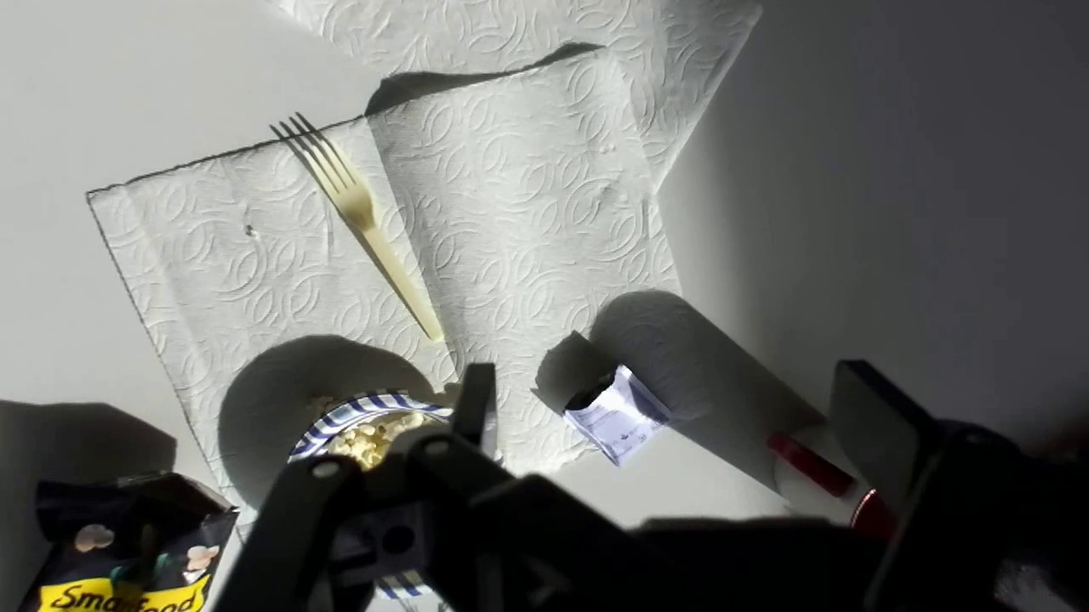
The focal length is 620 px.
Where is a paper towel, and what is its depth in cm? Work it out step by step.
Position in the image: (512, 162)
Opposite edges: (169, 374), (663, 233)
Size in the image = sqrt((663 - 169)^2 + (374 - 233)^2) = 514 px
Physical size: about 35.4 cm
Depth = focal length * physical size / size in the image = 620 * 35.4 / 514 = 42.7 cm
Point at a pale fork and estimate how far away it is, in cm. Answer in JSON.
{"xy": [316, 150], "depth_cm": 40.9}
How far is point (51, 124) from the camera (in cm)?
38.3
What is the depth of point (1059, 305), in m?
0.519
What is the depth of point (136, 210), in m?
0.398
